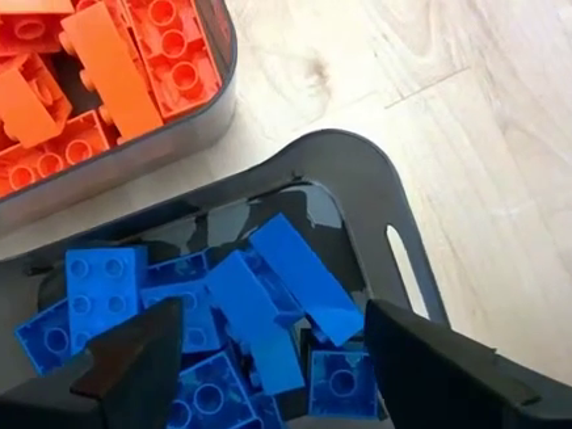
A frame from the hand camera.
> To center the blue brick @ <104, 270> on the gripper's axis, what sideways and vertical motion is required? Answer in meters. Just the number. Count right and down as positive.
(-0.071, 0.023)
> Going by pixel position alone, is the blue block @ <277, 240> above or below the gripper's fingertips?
above
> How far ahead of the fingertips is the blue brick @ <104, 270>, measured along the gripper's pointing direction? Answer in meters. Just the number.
0.076
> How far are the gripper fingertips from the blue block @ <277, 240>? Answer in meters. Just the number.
0.088
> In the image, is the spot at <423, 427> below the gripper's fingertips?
yes
